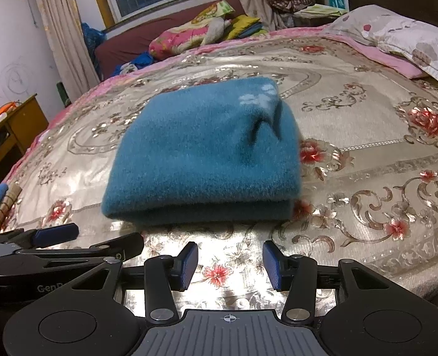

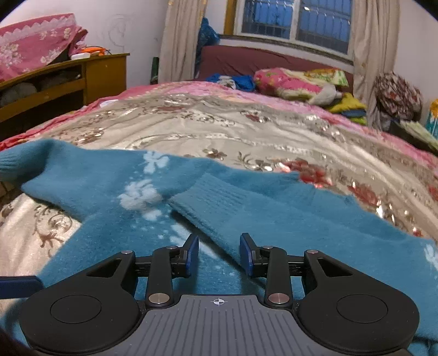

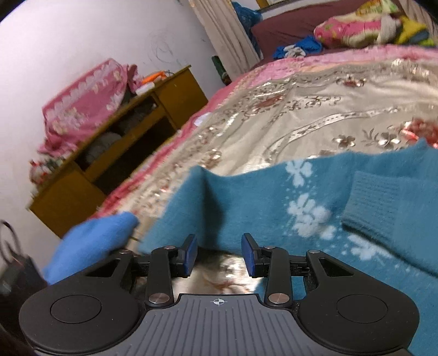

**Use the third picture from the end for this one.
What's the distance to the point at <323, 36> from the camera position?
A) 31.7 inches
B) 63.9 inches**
A) 31.7 inches

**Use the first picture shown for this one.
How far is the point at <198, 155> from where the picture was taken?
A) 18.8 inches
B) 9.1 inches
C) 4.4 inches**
B) 9.1 inches

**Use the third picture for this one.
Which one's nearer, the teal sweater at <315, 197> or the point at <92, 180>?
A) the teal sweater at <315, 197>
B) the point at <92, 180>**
A) the teal sweater at <315, 197>

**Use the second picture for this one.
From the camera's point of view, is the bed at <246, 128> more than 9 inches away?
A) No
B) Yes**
B) Yes

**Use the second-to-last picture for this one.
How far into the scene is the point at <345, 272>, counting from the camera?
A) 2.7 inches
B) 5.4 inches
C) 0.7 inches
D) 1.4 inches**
A) 2.7 inches

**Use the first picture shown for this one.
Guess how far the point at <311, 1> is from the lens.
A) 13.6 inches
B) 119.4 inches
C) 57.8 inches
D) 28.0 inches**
C) 57.8 inches

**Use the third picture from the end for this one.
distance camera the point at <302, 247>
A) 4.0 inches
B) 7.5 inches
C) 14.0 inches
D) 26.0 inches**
B) 7.5 inches

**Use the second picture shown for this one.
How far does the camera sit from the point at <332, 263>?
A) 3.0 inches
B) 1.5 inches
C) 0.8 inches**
A) 3.0 inches

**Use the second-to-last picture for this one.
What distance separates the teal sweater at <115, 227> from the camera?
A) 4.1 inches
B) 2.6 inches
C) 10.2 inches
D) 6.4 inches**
D) 6.4 inches

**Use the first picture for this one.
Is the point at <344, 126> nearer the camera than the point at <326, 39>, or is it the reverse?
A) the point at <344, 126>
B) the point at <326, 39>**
A) the point at <344, 126>

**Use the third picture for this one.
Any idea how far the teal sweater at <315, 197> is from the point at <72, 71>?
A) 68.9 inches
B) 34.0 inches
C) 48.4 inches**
A) 68.9 inches

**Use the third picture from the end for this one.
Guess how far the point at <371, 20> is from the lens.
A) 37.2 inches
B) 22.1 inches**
B) 22.1 inches

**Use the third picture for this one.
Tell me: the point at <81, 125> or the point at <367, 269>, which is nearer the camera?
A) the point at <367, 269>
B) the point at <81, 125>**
A) the point at <367, 269>

